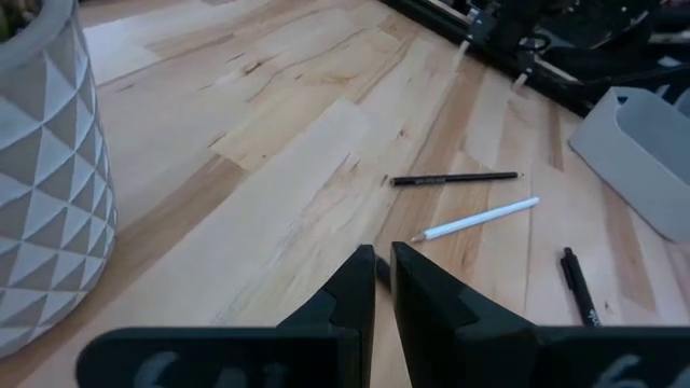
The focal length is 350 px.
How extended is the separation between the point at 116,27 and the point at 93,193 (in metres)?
0.246

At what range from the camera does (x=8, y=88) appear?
0.081 metres

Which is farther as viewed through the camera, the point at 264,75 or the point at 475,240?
the point at 264,75

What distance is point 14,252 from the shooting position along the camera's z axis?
10.6 centimetres

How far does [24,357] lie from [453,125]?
0.391m

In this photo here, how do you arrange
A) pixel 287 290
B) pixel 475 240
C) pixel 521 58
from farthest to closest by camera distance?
pixel 521 58 > pixel 475 240 > pixel 287 290

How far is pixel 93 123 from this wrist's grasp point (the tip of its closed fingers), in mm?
111

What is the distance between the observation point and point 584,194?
406 millimetres

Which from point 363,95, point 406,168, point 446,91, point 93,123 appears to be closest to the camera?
point 93,123

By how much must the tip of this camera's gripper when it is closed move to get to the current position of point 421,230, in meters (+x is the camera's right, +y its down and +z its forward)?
(0.046, 0.006, 0.163)

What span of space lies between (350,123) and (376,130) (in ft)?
0.088

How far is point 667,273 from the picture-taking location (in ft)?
1.174

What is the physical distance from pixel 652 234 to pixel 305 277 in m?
0.424

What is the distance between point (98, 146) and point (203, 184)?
0.097m

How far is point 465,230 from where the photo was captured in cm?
29.1

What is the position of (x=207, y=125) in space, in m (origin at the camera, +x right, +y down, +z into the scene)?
(-0.107, -0.055, 0.265)

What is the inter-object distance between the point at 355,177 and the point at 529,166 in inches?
9.28

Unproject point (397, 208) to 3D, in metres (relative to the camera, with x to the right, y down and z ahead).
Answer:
(0.039, 0.009, 0.280)

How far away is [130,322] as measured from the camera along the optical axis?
16.3 cm

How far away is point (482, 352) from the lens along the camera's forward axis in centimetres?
4.8

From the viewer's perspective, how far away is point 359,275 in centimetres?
8.0

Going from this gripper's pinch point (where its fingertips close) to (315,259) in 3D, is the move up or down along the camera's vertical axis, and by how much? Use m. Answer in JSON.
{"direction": "down", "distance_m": 0.020}

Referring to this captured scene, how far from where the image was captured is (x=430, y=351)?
2.71 inches

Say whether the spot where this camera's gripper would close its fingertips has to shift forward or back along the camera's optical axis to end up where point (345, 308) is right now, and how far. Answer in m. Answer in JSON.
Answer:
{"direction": "back", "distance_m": 0.045}

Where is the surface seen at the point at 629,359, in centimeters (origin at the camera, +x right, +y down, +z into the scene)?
(2.9, 1.7, 3.5)

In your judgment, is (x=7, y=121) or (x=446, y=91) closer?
(x=7, y=121)
